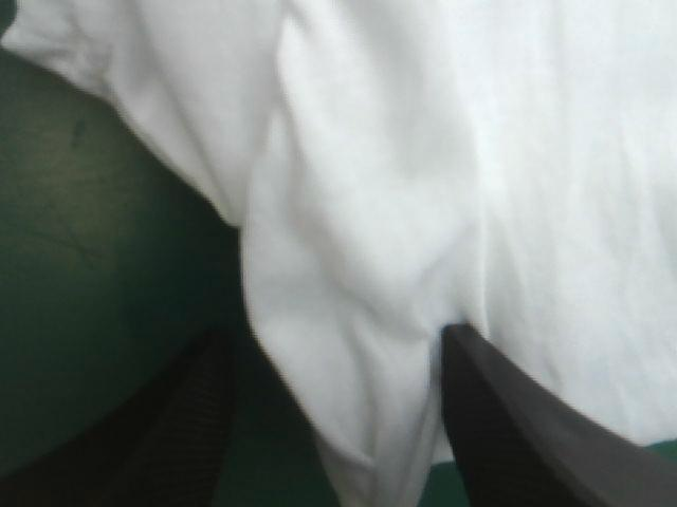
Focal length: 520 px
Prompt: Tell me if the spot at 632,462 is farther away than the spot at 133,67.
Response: Nope

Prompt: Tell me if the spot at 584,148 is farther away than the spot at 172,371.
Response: Yep

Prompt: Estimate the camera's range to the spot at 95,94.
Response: From the look of it, the spot at 95,94 is 9.7 centimetres from the camera.

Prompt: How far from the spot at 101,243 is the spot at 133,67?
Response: The distance of the spot at 133,67 from the spot at 101,243 is about 3.6 centimetres.

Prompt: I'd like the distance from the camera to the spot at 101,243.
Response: The camera depth at the spot at 101,243 is 10.6 centimetres.

